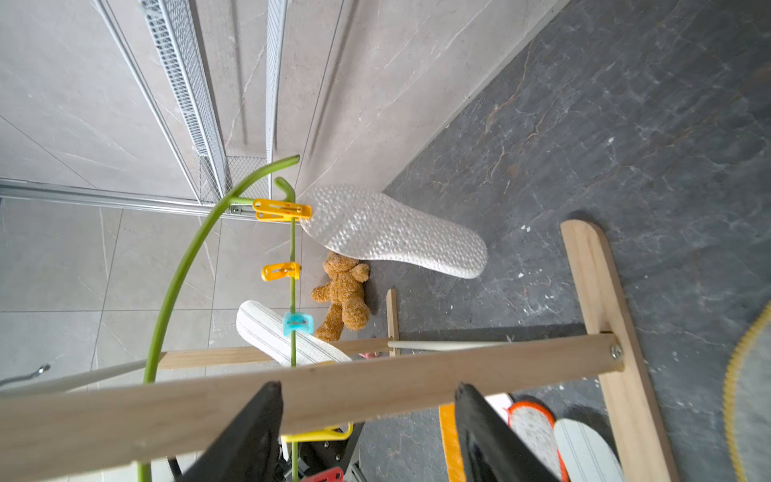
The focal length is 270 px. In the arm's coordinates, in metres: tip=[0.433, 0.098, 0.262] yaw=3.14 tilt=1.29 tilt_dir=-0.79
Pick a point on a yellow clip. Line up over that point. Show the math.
Yellow clip: at (271, 209)
Where the gripper would land: (712, 366)
Offset right in the picture ≈ -0.168 m
Offset up in the picture ≈ 0.124 m
Picture right, in the arm's axes = (cos(yaw), sin(yaw)) = (cos(3.14), sin(3.14)) = (-1.000, 0.002)
Picture up, in the arm's axes = (-sin(yaw), cos(yaw)) = (-0.002, -1.000)
Move = offset right × picture right + offset up × picture up = -0.168 × (-1.000, 0.002) + 0.124 × (-0.002, -1.000) = (0.168, -0.124) m
Goal = tip + move = (0.433, 0.098) + (0.168, -0.124) = (0.601, -0.026) m
Length of the move = √(0.168² + (-0.124)²) = 0.209 m
Lined up already (within 0.02 m)? 0.209 ≥ 0.02, so no
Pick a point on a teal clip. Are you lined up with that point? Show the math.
Teal clip: at (298, 320)
Where the gripper would land: (712, 366)
Offset right in the picture ≈ -0.152 m
Offset up in the picture ≈ 0.026 m
Picture right, in the arm's axes = (cos(yaw), sin(yaw)) = (cos(3.14), sin(3.14)) = (-1.000, 0.002)
Picture up, in the arm's axes = (-sin(yaw), cos(yaw)) = (-0.002, -1.000)
Move = offset right × picture right + offset up × picture up = -0.152 × (-1.000, 0.002) + 0.026 × (-0.002, -1.000) = (0.152, -0.026) m
Goal = tip + move = (0.433, 0.098) + (0.152, -0.026) = (0.585, 0.072) m
Length of the move = √(0.152² + (-0.026)²) = 0.154 m
Lined up (within 0.02 m)? 0.154 ≥ 0.02, so no
